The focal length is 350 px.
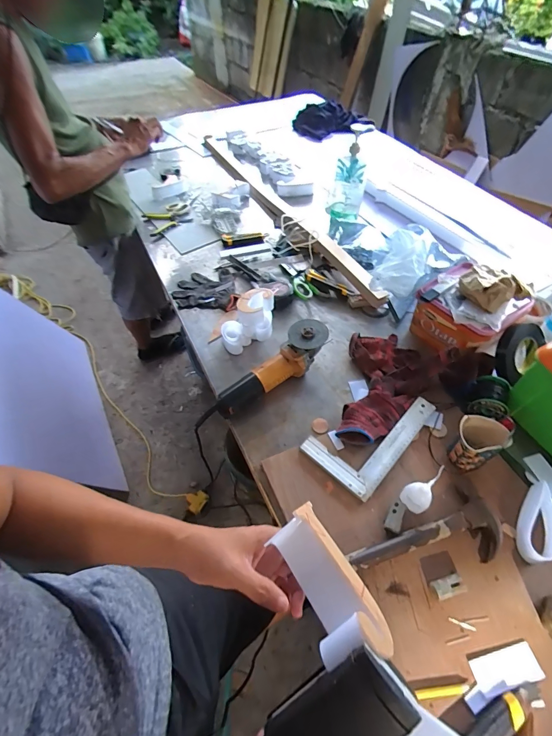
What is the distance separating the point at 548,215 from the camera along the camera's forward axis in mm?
1648

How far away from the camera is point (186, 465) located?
4.615 ft

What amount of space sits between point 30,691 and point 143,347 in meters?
1.564

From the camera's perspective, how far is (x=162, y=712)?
407 millimetres

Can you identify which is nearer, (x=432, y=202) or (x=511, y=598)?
(x=511, y=598)

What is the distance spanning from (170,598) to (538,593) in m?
0.552

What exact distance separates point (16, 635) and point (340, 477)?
1.570ft

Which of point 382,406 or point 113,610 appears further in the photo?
point 382,406

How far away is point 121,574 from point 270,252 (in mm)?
878

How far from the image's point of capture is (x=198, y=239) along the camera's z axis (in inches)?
42.90

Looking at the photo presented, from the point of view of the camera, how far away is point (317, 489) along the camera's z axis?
63.0 centimetres

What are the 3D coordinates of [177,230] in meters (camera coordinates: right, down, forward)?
(-0.317, -0.442, 1.122)

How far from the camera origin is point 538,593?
0.528 m

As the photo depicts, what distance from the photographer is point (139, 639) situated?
43.5cm

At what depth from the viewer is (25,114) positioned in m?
0.721

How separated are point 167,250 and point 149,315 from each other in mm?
385

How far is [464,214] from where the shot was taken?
52.14 inches

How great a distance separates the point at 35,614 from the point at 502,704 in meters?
0.566

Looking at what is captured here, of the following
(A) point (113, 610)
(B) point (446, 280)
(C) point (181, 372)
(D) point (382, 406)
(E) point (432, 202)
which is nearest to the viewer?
(A) point (113, 610)

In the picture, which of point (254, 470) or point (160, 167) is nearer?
point (254, 470)

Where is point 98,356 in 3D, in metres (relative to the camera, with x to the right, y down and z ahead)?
(-0.877, -0.055, 1.718)

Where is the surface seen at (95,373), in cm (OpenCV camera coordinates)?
(-85.3, 2.7, 164.9)

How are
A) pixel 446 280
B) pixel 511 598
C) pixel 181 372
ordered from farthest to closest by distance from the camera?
pixel 181 372, pixel 446 280, pixel 511 598
